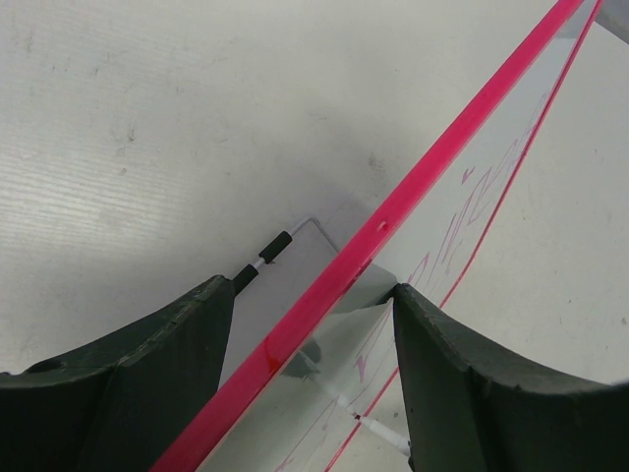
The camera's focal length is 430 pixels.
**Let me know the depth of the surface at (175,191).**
290 mm

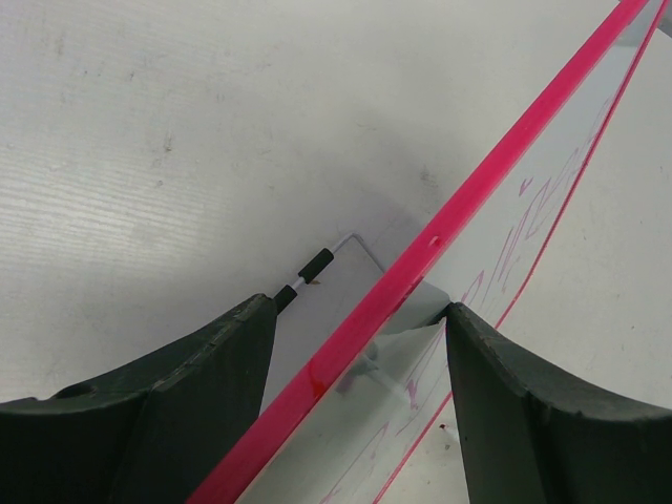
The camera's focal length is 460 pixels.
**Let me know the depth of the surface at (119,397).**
73 mm

